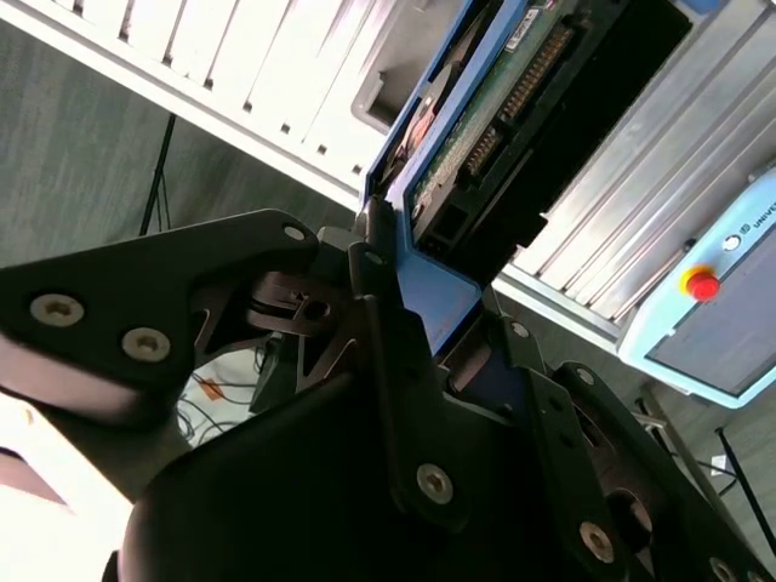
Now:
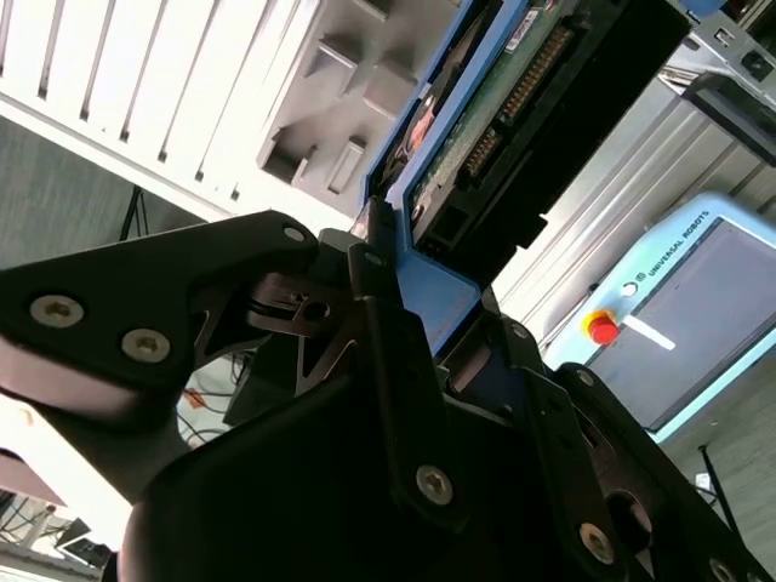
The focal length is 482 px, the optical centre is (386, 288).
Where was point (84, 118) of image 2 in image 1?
[167, 64]
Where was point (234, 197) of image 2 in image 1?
[321, 151]
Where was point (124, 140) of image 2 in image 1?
[208, 88]
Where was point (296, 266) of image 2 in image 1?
on the gripper
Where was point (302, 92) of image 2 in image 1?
[408, 33]
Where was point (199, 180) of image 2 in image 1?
[285, 132]
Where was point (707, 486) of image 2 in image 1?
[725, 468]
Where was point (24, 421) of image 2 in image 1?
on the gripper
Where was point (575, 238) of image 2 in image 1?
[672, 192]
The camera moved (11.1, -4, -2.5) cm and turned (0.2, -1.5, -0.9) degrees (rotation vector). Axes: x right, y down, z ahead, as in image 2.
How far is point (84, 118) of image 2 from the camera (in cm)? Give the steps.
Same point in image 1: (167, 64)
Lens distortion: small
Corrected for the turn = (167, 64) rotated by (-0.2, 1.5, 0.9) degrees = (186, 65)
Disparity in x = 186 − 84 = 102 px
Pixels from centre = 186 − 386 = -200 px
Depth = (focal length × move right − pixels from centre × move ahead) ÷ disparity = (482 × 11.1 − (-200) × (-2.5)) ÷ 102 = (5350.2 − 500) ÷ 102 = 4850.2 ÷ 102 = 47.6 cm
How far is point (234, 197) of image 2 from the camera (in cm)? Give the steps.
Same point in image 1: (321, 151)
Lens distortion: small
Corrected for the turn = (321, 151) rotated by (-0.2, 1.5, 0.9) degrees = (336, 152)
Disparity in x = 336 − 234 = 102 px
Pixels from centre = 336 − 386 = -50 px
Depth = (focal length × move right − pixels from centre × move ahead) ÷ disparity = (482 × 11.1 − (-50) × (-2.5)) ÷ 102 = (5350.2 − 125) ÷ 102 = 5225.2 ÷ 102 = 51.2 cm
